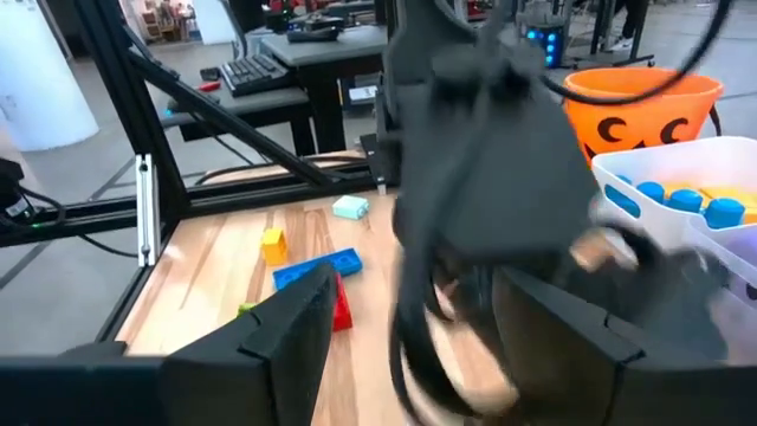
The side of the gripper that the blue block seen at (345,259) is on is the left.
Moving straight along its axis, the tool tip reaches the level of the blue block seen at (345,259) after 29.6 cm.
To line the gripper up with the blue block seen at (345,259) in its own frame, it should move 4.8 cm to the left and 14.6 cm down.
